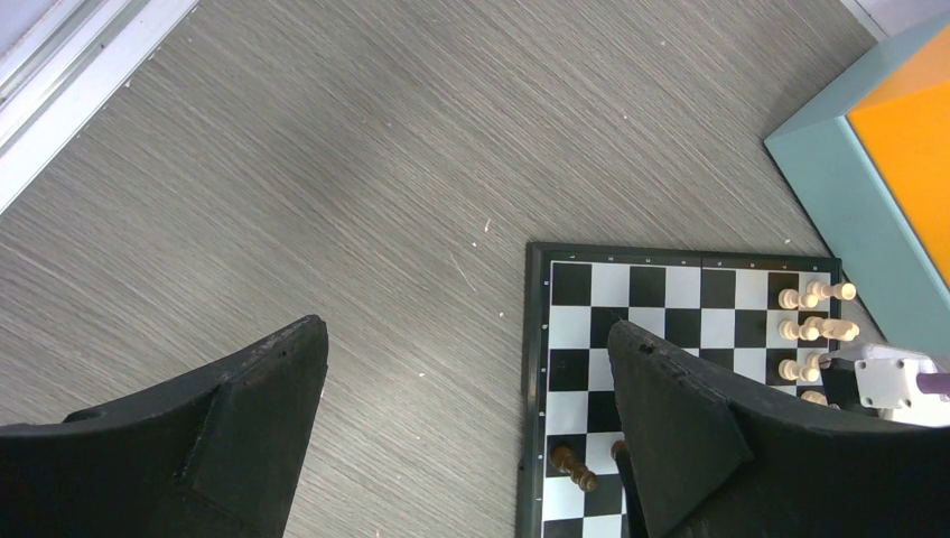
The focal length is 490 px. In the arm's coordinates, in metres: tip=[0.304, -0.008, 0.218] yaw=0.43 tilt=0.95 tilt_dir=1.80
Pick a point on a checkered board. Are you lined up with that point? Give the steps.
Checkered board: at (697, 296)
Spot straight below the gripper: (397, 311)
Gap right in the image ≈ 0.232 m
Gap up in the image ≈ 0.010 m
Image right, in the arm's axes = (cos(yaw), sin(yaw)) = (cos(0.43), sin(0.43)) = (0.909, 0.417)
Image up, in the arm's axes = (-sin(yaw), cos(yaw)) = (-0.417, 0.909)
Move = gap right × image right + gap up × image up = 0.232 × (0.909, 0.417) + 0.010 × (-0.417, 0.909) = (0.207, 0.106) m
Target = tip + move = (0.304, -0.008) + (0.207, 0.106) = (0.511, 0.098) m
Distance to move = √(0.207² + 0.106²) = 0.233 m
Lined up (within 0.02 m)? 0.233 ≥ 0.02, so no
